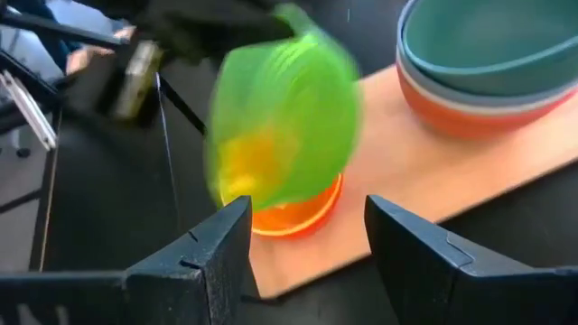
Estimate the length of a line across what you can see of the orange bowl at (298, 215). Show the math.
True size ≈ 9.1 cm
Opposite edges: (258, 234), (338, 198)
Size in the image = sqrt((338 - 258)^2 + (234 - 198)^2) = 88 px
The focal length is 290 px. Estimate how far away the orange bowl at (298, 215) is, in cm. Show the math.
Depth = focal length * true size / size in the image = 290 * 9.1 / 88 = 30.0 cm
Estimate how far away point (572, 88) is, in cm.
21.2
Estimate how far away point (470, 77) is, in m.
0.206
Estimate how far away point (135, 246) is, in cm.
40.1
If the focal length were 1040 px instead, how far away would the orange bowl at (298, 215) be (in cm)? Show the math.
Depth = focal length * true size / size in the image = 1040 * 9.1 / 88 = 107.5 cm
